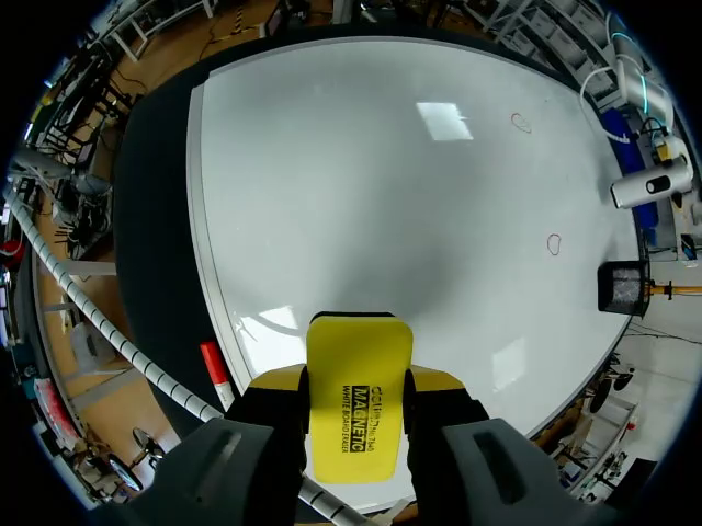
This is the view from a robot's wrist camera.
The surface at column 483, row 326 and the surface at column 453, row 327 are 3.3 cm apart.
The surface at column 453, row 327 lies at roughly 18.2 cm from the camera.
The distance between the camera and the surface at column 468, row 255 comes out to 18.5 cm.
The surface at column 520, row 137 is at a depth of 19.8 cm.
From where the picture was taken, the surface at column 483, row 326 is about 18.5 cm away.
